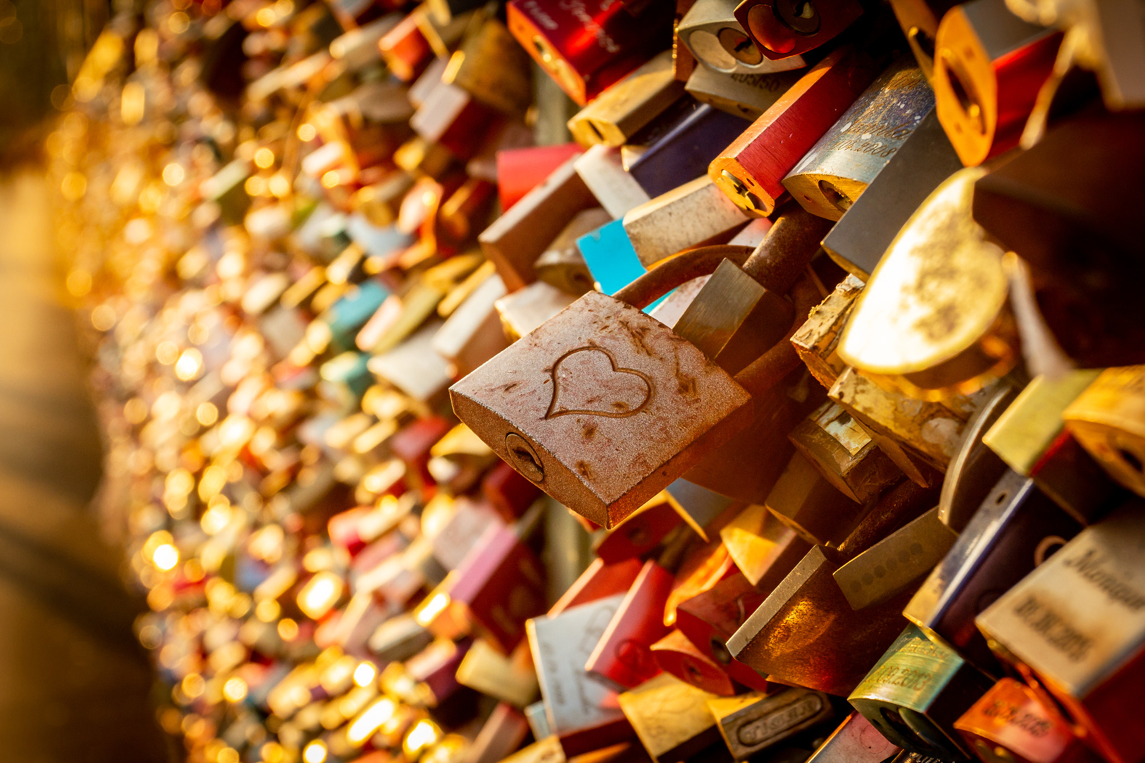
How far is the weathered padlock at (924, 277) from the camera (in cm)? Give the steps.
Opposite edges: (962, 169), (962, 393)
Physical span ≈ 3.6 cm
Apparent span = 393 - 169 = 224 px
Focal length ≈ 1340 px
Depth = focal length · physical span / apparent span = 1340 · 3.6 / 224 = 21.5 cm
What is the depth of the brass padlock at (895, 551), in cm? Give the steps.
Opposite edges: (845, 596), (949, 528)
Physical span ≈ 2.4 cm
Apparent span = √((949 - 845)² + (596 - 528)²) = 124 px
Depth = focal length · physical span / apparent span = 1340 · 2.4 / 124 = 25.9 cm
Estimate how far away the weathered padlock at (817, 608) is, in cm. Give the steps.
Opposite edges: (938, 488), (771, 677)
Physical span ≈ 5.1 cm
Apparent span = √((938 - 771)² + (677 - 488)²) = 252 px
Depth = focal length · physical span / apparent span = 1340 · 5.1 / 252 = 27.1 cm
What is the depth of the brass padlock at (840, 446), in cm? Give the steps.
Opposite edges: (809, 415), (881, 492)
Physical span ≈ 2.0 cm
Apparent span = √((881 - 809)² + (492 - 415)²) = 105 px
Depth = focal length · physical span / apparent span = 1340 · 2.0 / 105 = 25.5 cm
